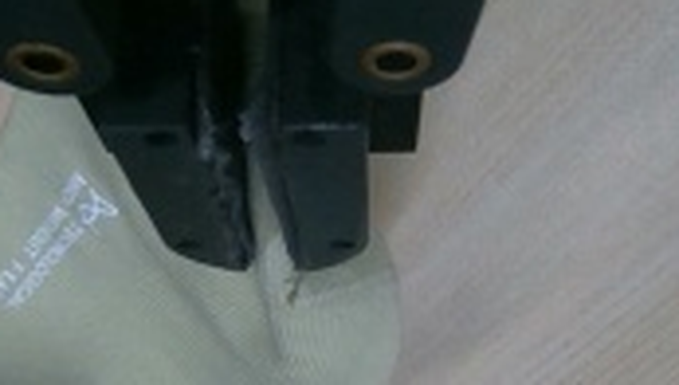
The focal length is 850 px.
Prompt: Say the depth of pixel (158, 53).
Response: 7.6 centimeters

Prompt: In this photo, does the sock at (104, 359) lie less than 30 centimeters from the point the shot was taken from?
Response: yes

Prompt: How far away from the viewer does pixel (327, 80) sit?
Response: 7.8 centimeters

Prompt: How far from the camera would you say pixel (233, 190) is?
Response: 9.3 centimeters

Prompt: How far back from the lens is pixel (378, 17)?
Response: 6.6 centimeters

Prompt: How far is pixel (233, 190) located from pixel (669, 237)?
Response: 8.7 centimeters

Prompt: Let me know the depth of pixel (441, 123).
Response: 14.6 centimeters

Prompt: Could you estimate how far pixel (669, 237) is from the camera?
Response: 14.6 centimeters

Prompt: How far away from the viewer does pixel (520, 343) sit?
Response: 16.2 centimeters

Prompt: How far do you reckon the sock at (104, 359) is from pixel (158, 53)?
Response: 11.6 centimeters

